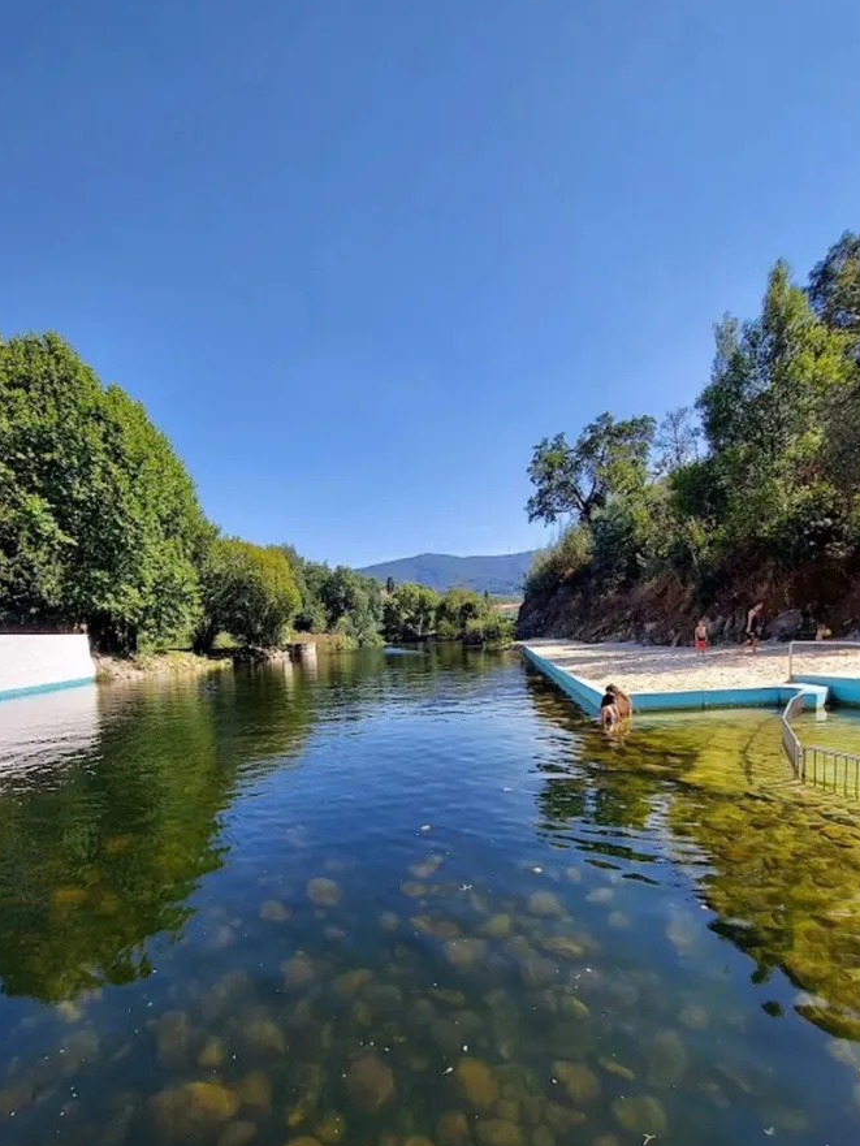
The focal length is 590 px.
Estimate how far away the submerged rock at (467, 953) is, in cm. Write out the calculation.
Opposite edges: (443, 953), (486, 953)
Actual span ≈ 32.2 cm
Apparent span = 486 - 443 = 43 px
Distance = focal length * actual span / apparent span = 590 * 32.2 / 43 = 441.8 cm
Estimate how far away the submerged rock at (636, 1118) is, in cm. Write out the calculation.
Opposite edges: (612, 1114), (666, 1114)
Actual span ≈ 27.1 cm
Apparent span = 666 - 612 = 54 px
Distance = focal length * actual span / apparent span = 590 * 27.1 / 54 = 296.1 cm
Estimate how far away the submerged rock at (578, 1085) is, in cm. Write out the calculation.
Opposite edges: (558, 1061), (591, 1101)
Actual span ≈ 28.4 cm
Apparent span = sqrt((591 - 558)^2 + (1101 - 1061)^2) = 52 px
Distance = focal length * actual span / apparent span = 590 * 28.4 / 52 = 322.2 cm
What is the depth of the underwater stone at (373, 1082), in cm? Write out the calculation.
Opposite edges: (370, 1054), (370, 1111)
Actual span ≈ 31.9 cm
Apparent span = 1111 - 1054 = 57 px
Distance = focal length * actual span / apparent span = 590 * 31.9 / 57 = 330.2 cm
